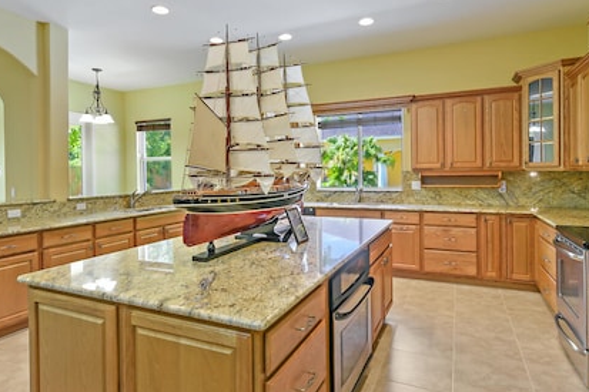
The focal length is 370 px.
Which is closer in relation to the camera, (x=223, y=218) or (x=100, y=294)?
(x=100, y=294)

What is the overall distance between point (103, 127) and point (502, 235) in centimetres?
669

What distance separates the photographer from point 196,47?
4602 mm

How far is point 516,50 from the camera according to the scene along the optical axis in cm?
445

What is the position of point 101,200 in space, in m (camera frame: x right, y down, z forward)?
(-2.37, 0.04, 4.43)

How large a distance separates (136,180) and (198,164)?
5606 millimetres

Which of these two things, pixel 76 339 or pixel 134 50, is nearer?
pixel 76 339

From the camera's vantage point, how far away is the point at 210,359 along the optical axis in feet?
4.11

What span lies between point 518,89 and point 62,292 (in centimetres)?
484

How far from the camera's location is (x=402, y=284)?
14.8 ft

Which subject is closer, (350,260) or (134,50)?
(350,260)

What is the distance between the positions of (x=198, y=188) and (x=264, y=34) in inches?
105

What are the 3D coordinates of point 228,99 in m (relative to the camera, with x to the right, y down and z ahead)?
(-0.44, -0.64, 2.39)

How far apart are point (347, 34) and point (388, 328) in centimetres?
318

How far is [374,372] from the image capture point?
2605 mm

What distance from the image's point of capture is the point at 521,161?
438 cm

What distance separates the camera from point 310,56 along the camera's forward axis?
16.6 feet

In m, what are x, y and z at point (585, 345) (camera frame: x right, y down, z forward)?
(1.81, 0.93, 2.45)

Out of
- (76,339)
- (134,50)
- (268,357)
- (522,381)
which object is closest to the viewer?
(268,357)

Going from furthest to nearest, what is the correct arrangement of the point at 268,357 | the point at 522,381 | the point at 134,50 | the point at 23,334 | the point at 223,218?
the point at 134,50 → the point at 23,334 → the point at 522,381 → the point at 223,218 → the point at 268,357

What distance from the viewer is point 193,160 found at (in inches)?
79.1

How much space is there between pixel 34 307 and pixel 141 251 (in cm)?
61

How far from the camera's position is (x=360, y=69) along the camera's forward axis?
17.1 feet
